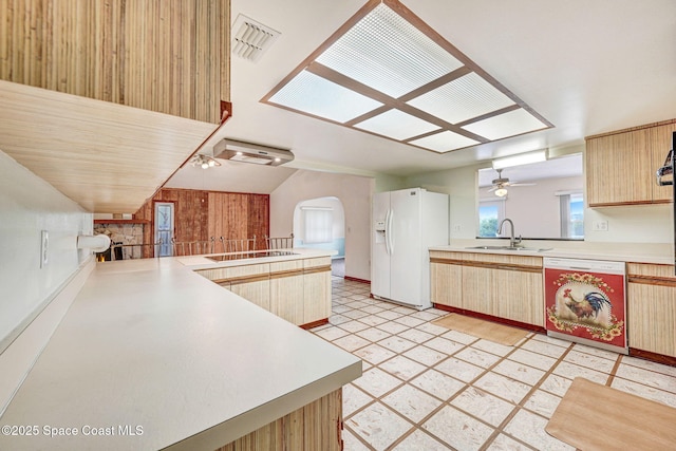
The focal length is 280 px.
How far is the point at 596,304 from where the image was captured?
259 cm

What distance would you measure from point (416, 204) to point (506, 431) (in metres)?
2.74

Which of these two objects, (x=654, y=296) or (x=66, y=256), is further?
(x=654, y=296)

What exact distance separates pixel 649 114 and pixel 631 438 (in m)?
2.42

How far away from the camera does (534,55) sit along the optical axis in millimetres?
1520

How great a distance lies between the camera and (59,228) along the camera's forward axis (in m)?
1.11

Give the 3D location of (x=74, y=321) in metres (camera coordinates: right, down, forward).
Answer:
(-0.86, 0.31, 0.90)

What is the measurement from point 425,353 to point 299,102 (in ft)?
7.68

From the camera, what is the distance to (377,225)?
4.32m

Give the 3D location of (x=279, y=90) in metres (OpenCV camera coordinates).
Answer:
(-0.38, -0.89, 1.81)

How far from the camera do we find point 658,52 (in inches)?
58.2

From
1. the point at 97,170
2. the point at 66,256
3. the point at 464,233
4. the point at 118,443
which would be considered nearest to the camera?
the point at 118,443

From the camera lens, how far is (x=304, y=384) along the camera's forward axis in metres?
0.54

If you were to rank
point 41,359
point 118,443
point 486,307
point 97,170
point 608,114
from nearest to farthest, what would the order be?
1. point 118,443
2. point 41,359
3. point 97,170
4. point 608,114
5. point 486,307

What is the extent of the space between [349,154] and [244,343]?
3084mm

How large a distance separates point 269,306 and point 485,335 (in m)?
2.26

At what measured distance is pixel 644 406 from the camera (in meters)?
1.73

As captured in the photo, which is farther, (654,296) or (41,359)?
(654,296)

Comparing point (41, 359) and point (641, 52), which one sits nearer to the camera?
point (41, 359)

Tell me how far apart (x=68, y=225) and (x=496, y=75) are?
2.46 metres

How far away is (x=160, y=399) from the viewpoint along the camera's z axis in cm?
49

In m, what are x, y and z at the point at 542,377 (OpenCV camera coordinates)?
(1.54, 1.14, 2.08)

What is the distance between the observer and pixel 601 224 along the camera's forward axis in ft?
9.80
